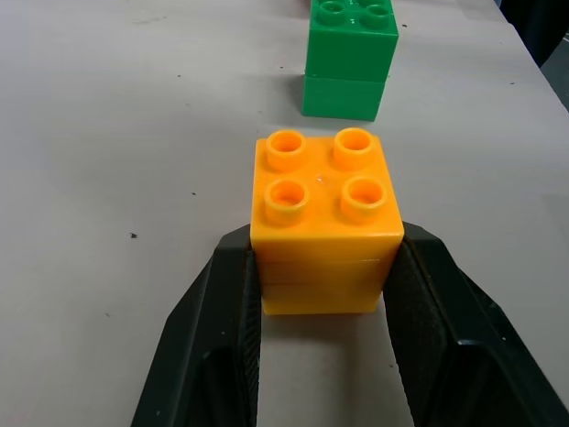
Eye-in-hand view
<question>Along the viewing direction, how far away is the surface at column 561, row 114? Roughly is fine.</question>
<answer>0.17 m</answer>
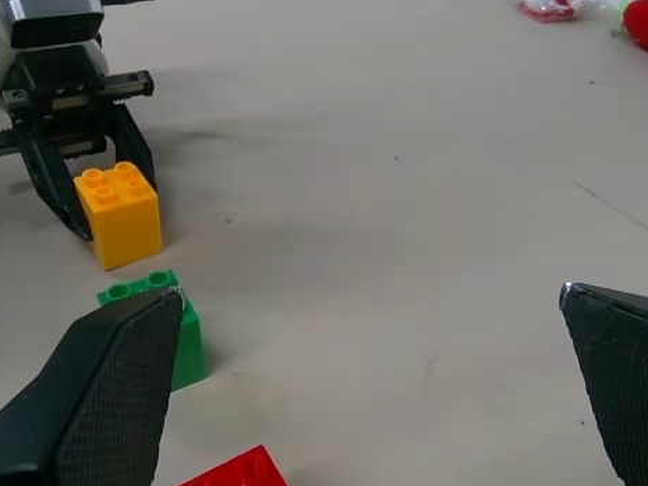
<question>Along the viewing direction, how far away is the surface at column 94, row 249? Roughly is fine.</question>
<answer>0.27 m</answer>
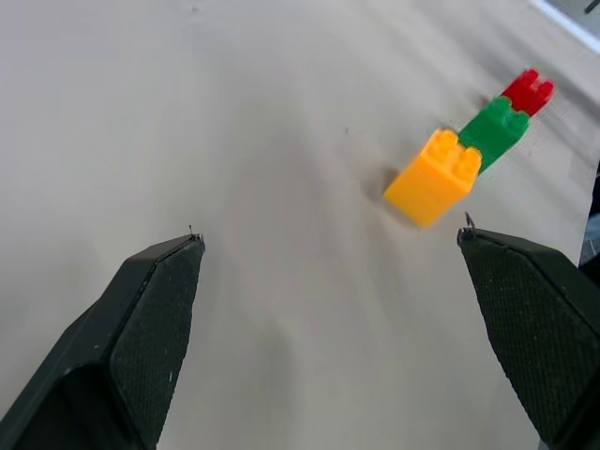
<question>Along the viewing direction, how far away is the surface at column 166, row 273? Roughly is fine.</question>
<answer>0.08 m</answer>
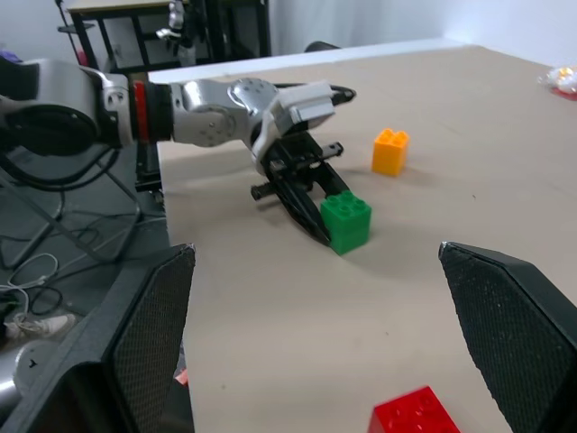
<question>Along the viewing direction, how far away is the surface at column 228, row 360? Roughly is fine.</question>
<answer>0.22 m</answer>
